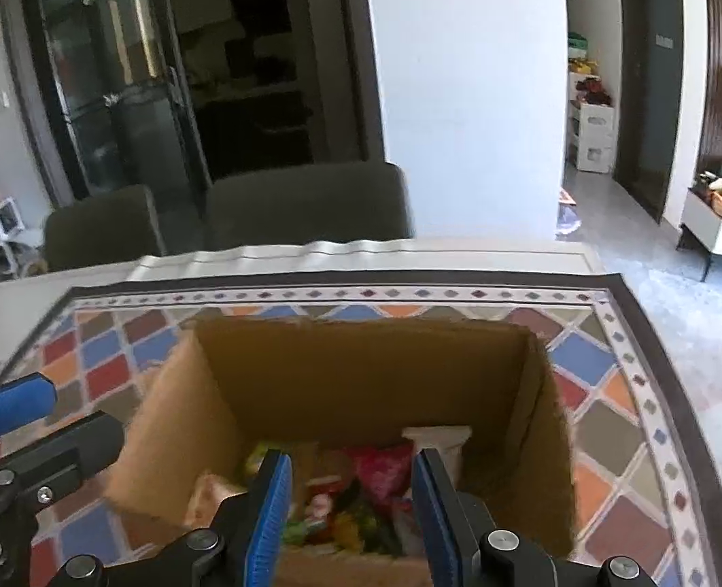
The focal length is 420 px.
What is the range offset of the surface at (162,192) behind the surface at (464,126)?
It's 0.41 m deeper.
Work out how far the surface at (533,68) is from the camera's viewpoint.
Looks like 1.09 m.
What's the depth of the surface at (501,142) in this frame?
1.24 m, roughly.
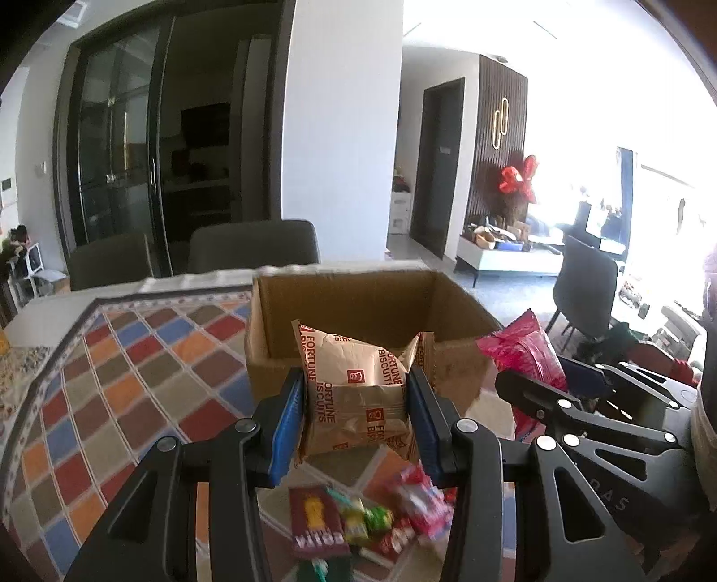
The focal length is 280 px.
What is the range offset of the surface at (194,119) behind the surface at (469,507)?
It's 2.26 m deeper.
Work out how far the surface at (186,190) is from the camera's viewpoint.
Looks like 2.64 m.
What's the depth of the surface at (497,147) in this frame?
2.03 m, roughly.
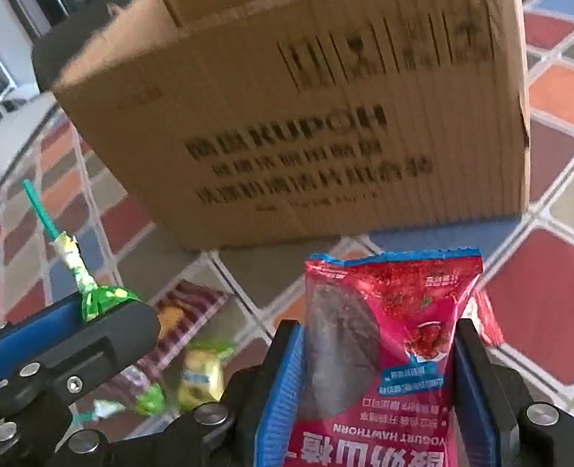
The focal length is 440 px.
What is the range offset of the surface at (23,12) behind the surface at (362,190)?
It's 1.34 m deeper.
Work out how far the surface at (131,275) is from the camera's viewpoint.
Looks like 0.32 m.
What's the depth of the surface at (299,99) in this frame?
0.18 m, roughly.
